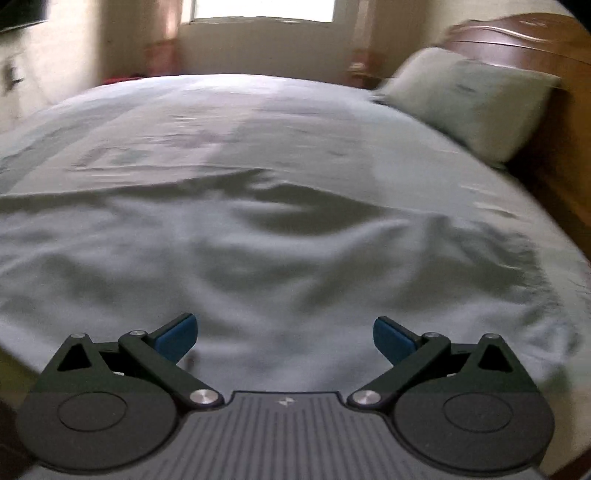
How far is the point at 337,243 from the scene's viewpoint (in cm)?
22.8

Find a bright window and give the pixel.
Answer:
(264,9)

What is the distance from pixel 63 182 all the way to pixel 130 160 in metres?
0.116

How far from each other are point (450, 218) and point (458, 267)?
63 mm

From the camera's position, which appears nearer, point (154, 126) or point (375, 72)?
point (154, 126)

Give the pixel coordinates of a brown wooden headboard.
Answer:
(517,40)

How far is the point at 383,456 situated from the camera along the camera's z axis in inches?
1.51

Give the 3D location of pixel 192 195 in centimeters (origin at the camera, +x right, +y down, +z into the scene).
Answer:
(-9.7, -5.9, 27.3)

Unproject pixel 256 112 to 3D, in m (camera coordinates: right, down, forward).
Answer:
(-0.066, -0.322, 0.574)

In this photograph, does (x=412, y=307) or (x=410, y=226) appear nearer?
(x=412, y=307)

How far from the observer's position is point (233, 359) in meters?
0.148

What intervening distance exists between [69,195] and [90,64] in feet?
8.474

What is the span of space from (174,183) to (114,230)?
0.091 m

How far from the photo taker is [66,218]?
0.233 meters

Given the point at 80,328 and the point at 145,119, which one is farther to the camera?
the point at 145,119

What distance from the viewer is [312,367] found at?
14.8cm

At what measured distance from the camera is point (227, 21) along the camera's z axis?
186.7 cm

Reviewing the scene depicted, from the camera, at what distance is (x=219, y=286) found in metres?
0.188

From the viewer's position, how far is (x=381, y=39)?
5.731 ft
